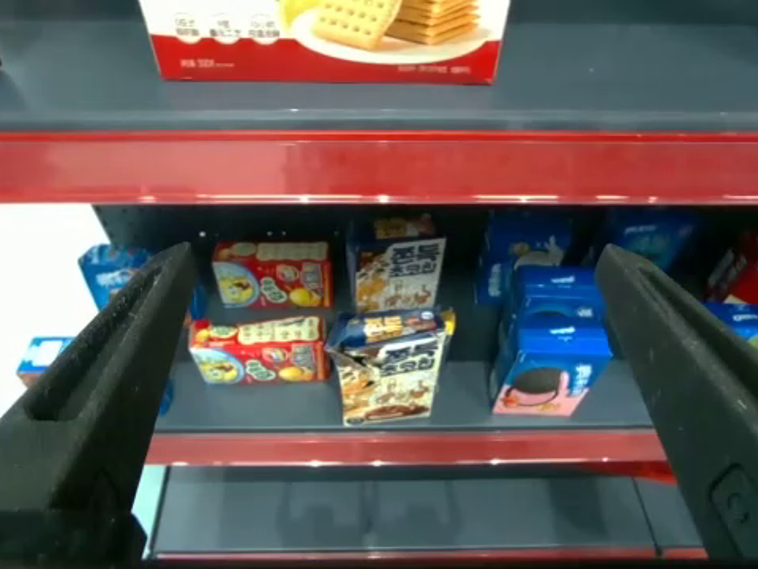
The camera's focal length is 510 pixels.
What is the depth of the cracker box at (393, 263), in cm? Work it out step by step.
Real size ≈ 10.8 cm
Edge pixels: (349, 266), (442, 260)
Apparent size = √((442 - 349)² + (266 - 260)²) = 93 px
Distance = focal length × real size / apparent size = 510 × 10.8 / 93 = 59.2 cm
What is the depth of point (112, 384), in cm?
8.3
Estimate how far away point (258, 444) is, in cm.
56.2
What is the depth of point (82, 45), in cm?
29.8
